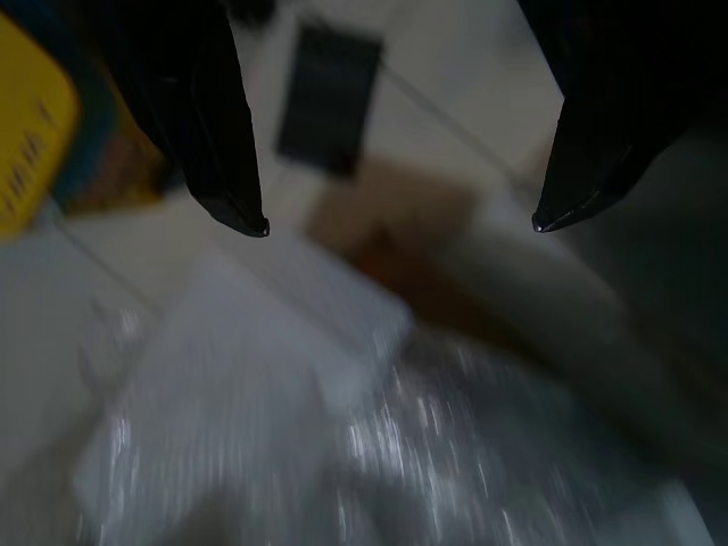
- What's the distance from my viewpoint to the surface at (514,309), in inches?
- Its depth is about 31.9in.
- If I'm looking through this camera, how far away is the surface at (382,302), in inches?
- Around 13.5in.
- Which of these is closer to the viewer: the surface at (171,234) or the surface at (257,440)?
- The surface at (257,440) is closer to the camera.
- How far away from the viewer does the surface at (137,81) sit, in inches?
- I'd estimate 2.6in.
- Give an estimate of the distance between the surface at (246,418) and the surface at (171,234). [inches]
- The distance is about 21.5in.
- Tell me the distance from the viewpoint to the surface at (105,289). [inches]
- The camera is 34.0in from the surface at (105,289).
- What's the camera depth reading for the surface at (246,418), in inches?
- The camera is 14.4in from the surface at (246,418).
